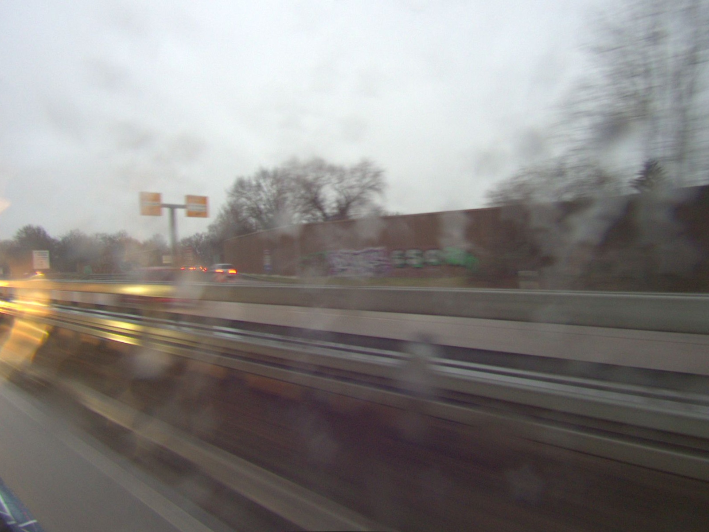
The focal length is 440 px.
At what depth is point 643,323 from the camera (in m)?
2.33

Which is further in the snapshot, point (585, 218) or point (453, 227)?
point (453, 227)

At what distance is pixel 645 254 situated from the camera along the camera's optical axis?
62.1 ft

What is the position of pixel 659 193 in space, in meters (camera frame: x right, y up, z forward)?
(14.03, 3.28, 20.74)

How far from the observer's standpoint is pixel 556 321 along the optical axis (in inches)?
102

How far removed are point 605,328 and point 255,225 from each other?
62202mm

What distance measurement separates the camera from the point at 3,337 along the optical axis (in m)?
9.48

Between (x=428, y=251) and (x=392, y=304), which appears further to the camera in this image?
(x=428, y=251)

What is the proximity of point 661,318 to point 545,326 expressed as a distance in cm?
57

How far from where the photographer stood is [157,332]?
3599cm

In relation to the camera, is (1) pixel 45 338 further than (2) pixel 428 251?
No

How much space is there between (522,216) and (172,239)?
27.9 m

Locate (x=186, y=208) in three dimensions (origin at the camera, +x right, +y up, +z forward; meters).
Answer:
(-14.57, 4.85, 37.86)

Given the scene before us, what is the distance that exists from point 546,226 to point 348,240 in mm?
17651

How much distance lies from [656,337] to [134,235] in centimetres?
3859

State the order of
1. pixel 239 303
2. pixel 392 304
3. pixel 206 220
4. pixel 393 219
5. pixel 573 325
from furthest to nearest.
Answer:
pixel 206 220 > pixel 393 219 > pixel 239 303 > pixel 392 304 > pixel 573 325

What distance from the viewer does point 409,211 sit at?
34.0 metres

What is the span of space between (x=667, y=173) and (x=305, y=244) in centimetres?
2777

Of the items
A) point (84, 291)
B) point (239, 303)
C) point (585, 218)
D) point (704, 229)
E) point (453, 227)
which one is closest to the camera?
point (239, 303)

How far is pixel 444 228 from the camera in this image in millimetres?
32469

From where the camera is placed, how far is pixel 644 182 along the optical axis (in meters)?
19.8

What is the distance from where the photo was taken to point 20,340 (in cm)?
905

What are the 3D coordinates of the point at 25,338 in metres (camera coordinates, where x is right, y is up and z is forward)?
(-7.11, -1.51, 9.36)
